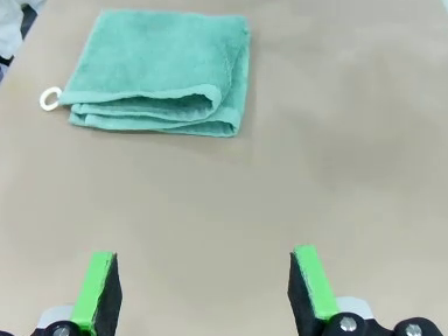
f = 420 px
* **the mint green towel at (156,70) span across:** 0.191 m
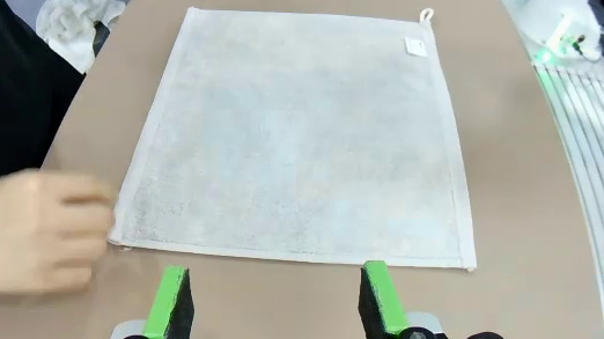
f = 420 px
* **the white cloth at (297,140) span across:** 0.339 m
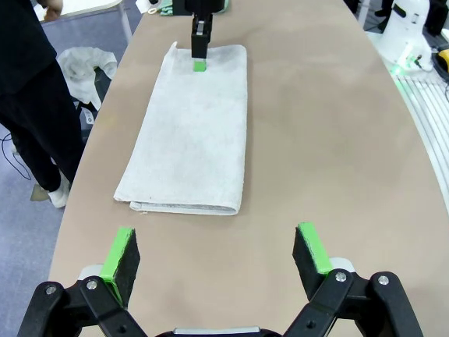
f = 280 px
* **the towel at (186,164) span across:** 0.172 m
